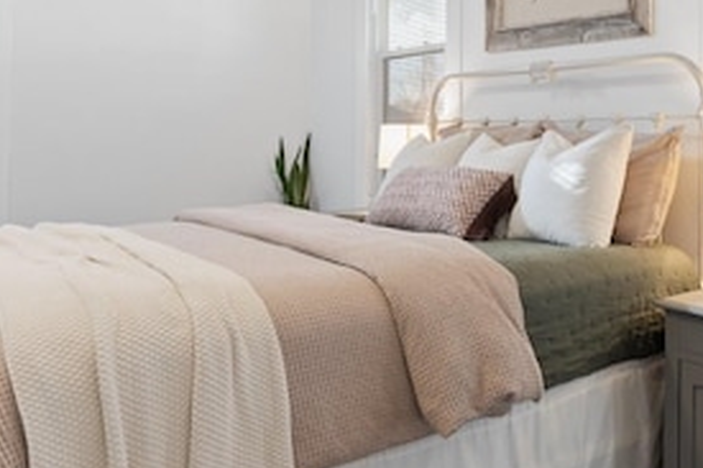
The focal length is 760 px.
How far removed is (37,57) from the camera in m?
4.10

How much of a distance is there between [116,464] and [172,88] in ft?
11.2

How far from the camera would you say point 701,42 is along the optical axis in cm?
249

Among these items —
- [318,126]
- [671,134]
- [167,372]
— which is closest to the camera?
[167,372]

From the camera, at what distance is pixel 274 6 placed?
4720 mm

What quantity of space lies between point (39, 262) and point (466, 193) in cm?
132

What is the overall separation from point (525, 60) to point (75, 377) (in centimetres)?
247

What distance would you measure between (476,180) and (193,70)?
248 cm

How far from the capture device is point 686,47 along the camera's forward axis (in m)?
2.55

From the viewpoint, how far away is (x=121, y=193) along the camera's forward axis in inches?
173

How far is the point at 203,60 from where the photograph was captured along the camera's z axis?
4543mm

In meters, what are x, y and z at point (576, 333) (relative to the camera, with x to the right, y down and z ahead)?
(0.64, 0.28, 2.08)

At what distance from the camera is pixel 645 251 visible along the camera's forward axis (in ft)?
7.58

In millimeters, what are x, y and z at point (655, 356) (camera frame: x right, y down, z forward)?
(961, 385, 2302)

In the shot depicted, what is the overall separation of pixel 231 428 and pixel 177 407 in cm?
11

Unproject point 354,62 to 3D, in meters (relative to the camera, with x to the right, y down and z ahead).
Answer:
(0.03, -1.01, 4.41)

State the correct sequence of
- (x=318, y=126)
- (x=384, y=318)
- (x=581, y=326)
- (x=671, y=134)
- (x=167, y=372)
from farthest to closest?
(x=318, y=126) → (x=671, y=134) → (x=581, y=326) → (x=384, y=318) → (x=167, y=372)

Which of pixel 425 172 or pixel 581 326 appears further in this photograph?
pixel 425 172

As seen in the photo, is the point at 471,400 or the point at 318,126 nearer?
the point at 471,400

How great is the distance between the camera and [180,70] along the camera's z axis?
4.48 metres

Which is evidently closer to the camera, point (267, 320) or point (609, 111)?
point (267, 320)

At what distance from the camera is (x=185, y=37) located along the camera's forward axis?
176 inches

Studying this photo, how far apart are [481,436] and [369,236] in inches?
25.2
